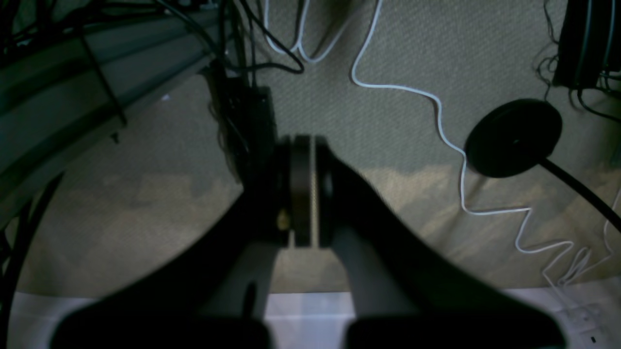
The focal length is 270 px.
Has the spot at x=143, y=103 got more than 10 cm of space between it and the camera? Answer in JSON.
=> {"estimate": true}
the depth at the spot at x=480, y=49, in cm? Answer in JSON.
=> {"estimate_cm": 54.9}
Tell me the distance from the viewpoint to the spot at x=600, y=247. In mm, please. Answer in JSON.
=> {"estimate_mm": 969}
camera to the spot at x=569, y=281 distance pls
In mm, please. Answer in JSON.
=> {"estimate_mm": 1082}
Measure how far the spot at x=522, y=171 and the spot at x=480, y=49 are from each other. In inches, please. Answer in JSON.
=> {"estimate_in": 14.9}
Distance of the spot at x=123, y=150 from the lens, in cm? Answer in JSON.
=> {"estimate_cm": 65.3}
